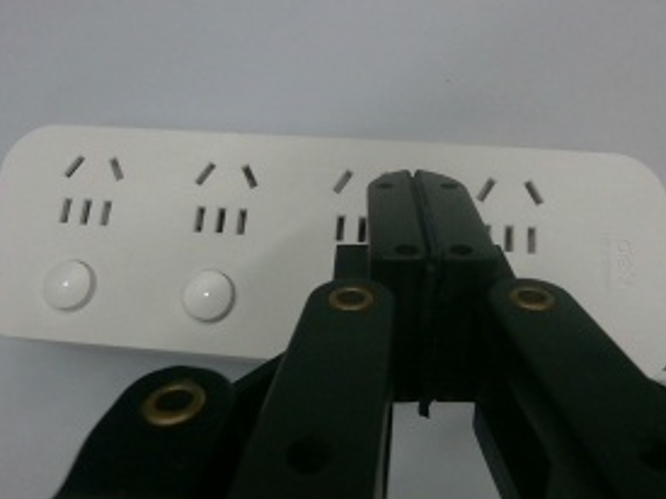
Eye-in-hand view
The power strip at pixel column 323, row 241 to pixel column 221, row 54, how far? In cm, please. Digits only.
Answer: 10.3
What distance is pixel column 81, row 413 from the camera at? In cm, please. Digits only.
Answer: 18.2
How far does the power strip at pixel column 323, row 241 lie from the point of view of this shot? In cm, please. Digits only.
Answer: 15.3
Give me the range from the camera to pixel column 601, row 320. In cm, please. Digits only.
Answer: 13.9
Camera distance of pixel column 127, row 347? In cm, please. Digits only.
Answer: 15.4
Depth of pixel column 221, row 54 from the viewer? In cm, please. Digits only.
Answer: 21.1
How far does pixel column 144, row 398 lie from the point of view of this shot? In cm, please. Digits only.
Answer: 6.3
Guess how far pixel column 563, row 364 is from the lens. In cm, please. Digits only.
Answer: 6.3
